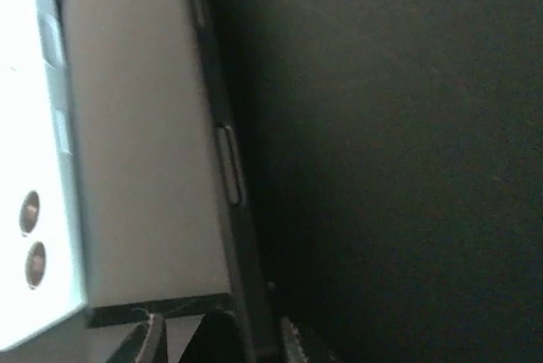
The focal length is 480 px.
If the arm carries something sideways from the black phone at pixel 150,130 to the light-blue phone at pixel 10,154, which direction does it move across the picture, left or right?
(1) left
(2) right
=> 1
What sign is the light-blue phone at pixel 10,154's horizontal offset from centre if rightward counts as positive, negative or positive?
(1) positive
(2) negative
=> 2
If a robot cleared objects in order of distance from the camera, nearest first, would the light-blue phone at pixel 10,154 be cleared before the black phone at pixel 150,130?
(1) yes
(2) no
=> 2
